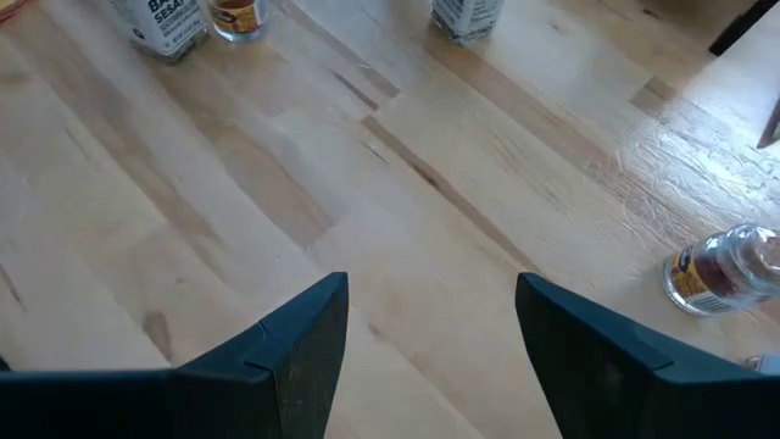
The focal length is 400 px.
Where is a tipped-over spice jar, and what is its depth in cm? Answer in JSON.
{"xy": [722, 274], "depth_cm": 21.0}
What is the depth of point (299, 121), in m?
0.270
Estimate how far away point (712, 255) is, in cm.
21.6
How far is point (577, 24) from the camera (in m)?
0.342
